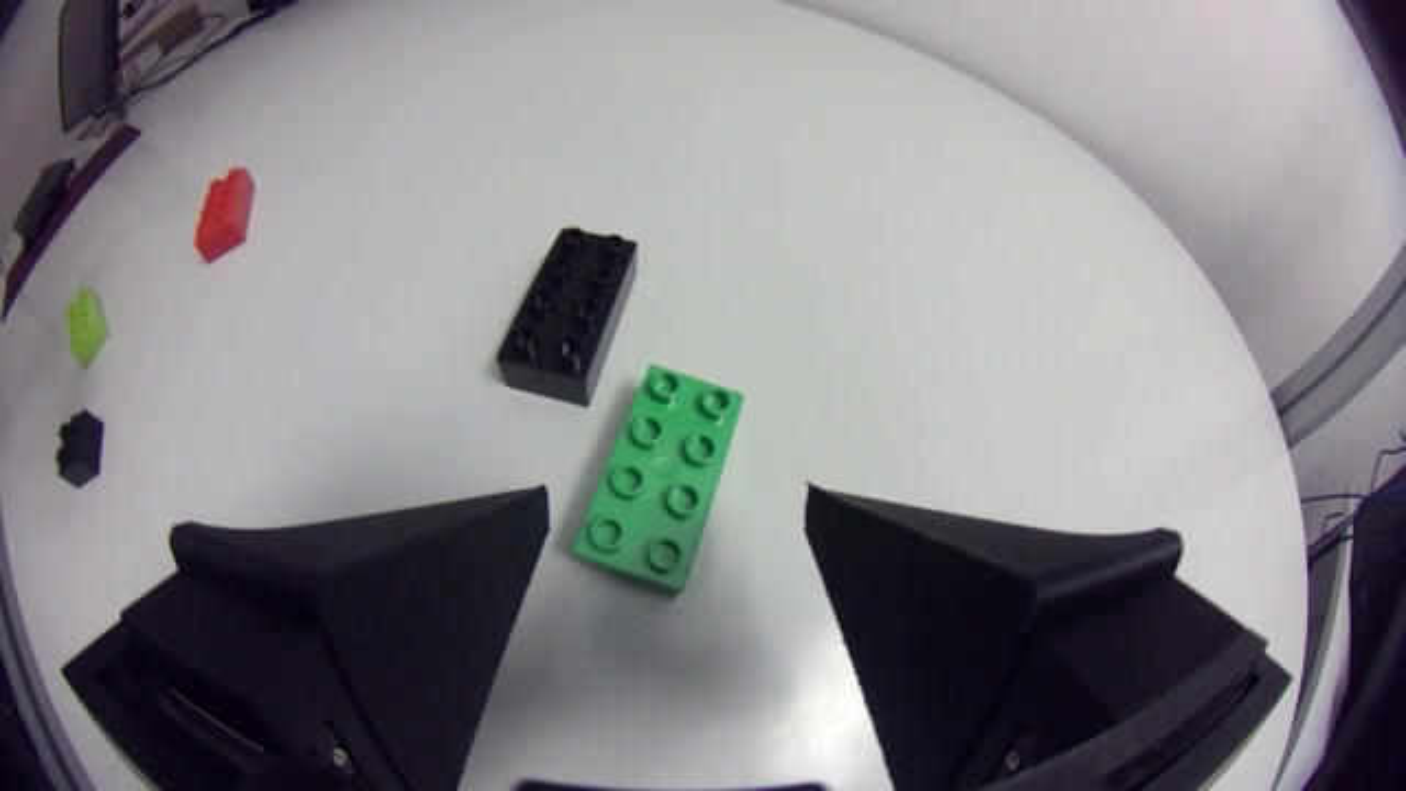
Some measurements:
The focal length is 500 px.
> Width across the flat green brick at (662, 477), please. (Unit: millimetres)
31
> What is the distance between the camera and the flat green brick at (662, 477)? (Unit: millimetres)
137
